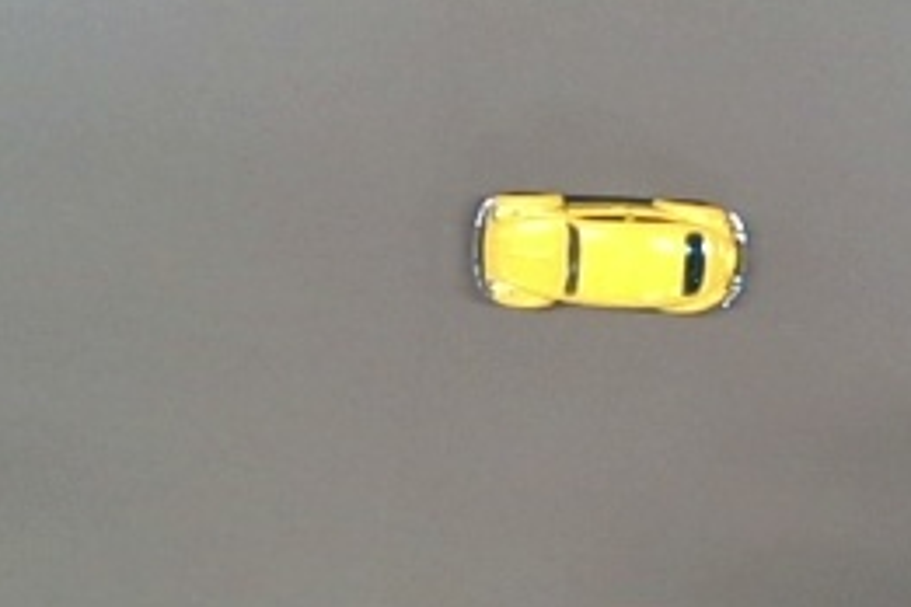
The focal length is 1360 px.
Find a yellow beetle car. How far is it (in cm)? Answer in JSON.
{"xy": [542, 249], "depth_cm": 55.0}
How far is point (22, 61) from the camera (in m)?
0.57
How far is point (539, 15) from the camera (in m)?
0.57
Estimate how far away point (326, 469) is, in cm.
59.5
